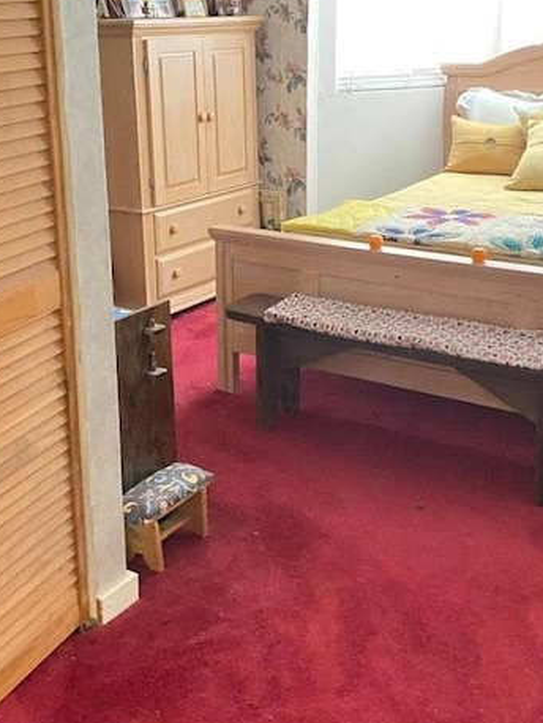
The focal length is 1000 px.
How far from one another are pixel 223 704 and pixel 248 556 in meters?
0.57

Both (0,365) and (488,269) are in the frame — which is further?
(488,269)

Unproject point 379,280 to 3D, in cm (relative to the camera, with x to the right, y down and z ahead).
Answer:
(36, -27, 334)

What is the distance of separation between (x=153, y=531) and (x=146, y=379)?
0.41 m

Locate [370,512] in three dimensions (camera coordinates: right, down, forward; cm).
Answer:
(28, 43, 290)

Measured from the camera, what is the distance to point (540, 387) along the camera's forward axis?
2.87 meters

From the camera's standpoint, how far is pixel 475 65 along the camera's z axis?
505 cm

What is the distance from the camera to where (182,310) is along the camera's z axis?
465 cm

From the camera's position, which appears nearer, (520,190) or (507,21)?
(520,190)

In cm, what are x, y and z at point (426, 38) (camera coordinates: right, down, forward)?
(83, -173, 525)

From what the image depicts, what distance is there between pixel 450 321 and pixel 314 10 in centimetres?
228

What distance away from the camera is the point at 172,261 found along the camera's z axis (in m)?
4.51

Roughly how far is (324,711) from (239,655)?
0.26 m

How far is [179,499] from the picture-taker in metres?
2.66

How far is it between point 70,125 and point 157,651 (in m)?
1.18

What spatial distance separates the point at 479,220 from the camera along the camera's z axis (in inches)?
145

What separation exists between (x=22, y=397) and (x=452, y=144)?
10.8 feet

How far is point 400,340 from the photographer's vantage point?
120 inches

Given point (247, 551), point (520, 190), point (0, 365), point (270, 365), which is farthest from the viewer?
point (520, 190)

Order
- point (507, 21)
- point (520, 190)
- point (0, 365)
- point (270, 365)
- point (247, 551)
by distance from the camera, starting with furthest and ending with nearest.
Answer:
point (507, 21) > point (520, 190) > point (270, 365) > point (247, 551) > point (0, 365)

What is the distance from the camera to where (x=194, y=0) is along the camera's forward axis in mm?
4665

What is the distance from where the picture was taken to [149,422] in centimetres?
277

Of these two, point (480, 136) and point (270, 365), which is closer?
point (270, 365)
